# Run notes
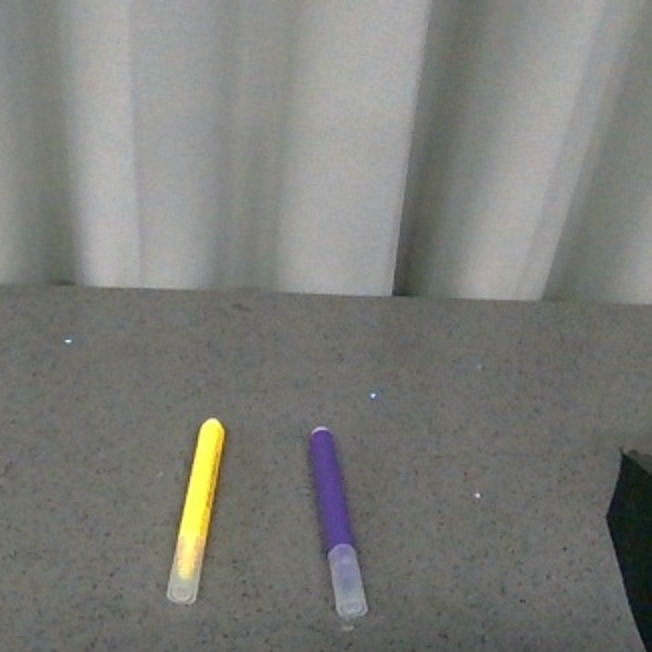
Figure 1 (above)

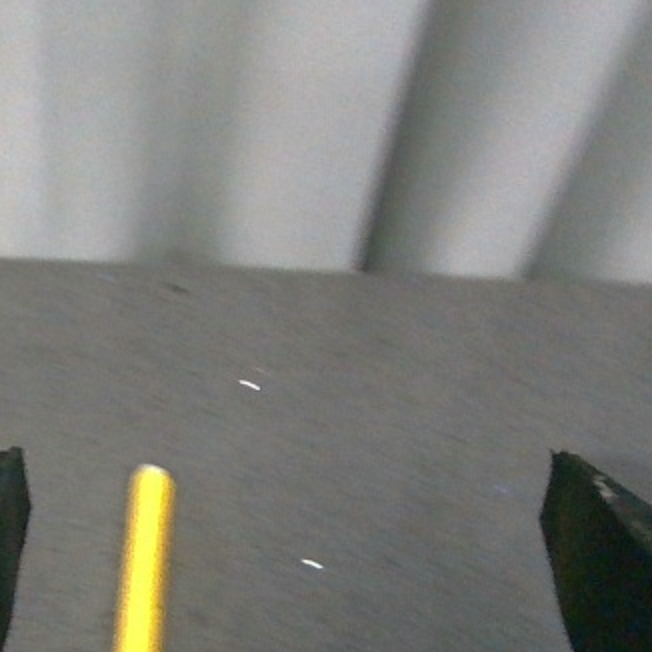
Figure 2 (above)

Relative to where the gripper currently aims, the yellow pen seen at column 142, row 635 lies 1.4 inches left and 8.3 inches down.
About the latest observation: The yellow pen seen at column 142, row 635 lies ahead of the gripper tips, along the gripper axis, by 5.6 inches.
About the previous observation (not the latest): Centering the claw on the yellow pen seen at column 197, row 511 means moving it 0.6 inches left and 9.7 inches down.
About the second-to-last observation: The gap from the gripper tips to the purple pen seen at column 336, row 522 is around 14.0 inches.
